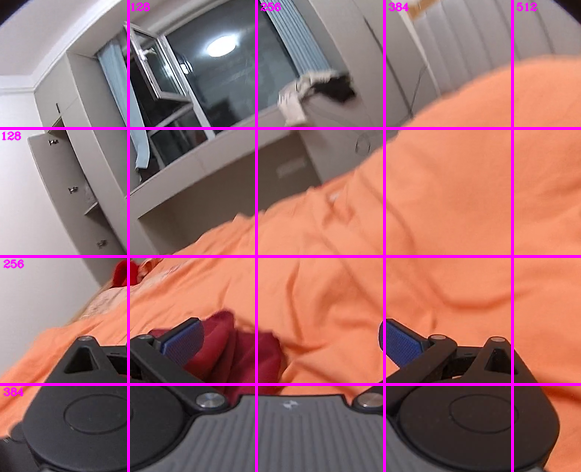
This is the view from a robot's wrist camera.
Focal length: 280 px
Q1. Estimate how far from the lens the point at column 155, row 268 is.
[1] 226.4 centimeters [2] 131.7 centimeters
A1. 2

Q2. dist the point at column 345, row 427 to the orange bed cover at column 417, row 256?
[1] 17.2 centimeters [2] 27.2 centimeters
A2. 2

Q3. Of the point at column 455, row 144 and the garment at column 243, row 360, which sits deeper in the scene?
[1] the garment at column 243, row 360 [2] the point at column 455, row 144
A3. 2

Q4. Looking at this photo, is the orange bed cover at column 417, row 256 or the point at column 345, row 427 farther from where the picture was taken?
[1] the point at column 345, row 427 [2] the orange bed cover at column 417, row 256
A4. 2

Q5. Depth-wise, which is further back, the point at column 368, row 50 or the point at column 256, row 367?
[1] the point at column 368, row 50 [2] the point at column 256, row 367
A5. 1

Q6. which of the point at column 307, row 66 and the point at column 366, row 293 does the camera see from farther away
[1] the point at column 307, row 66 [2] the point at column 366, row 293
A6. 1

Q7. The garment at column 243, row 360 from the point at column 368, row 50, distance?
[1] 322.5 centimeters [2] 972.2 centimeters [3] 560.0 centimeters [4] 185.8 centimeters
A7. 4

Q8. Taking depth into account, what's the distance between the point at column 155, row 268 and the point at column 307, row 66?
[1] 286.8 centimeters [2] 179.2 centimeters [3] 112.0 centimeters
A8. 2

